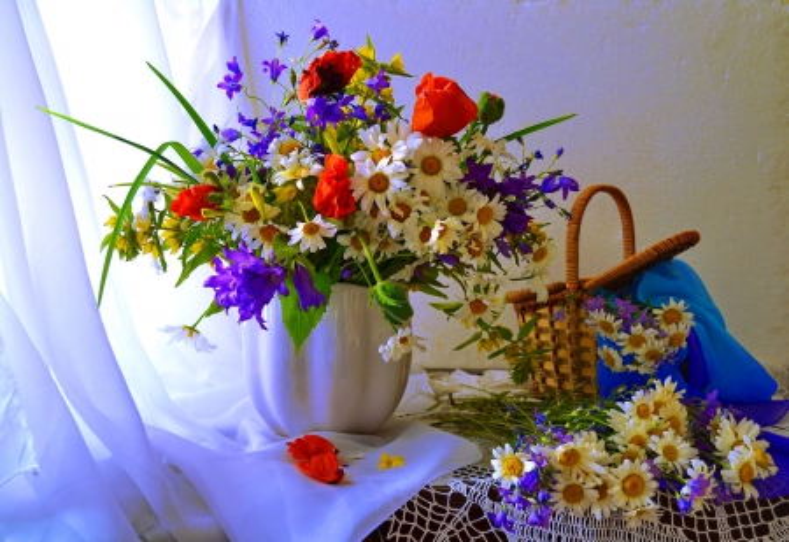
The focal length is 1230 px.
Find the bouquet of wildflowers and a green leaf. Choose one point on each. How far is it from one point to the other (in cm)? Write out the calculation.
Bouquet of wildflowers: pixel (346, 195), depth: about 105.6 cm
Green leaf: pixel (137, 146), depth: about 110.5 cm
Difference across the image: about 19.5 cm
Depth difference = 110.5 - 105.6 = 4.9 cm
Distance = sqrt(difference across the image^2 + depth difference^2) = sqrt(19.5^2 + 4.9^2) = 20.1 cm
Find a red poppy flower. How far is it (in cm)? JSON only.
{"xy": [328, 74], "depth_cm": 108.8}
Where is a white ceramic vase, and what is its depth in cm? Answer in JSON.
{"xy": [325, 369], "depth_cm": 116.5}
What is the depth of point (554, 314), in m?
1.333
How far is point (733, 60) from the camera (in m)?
1.628
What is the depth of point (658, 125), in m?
1.649
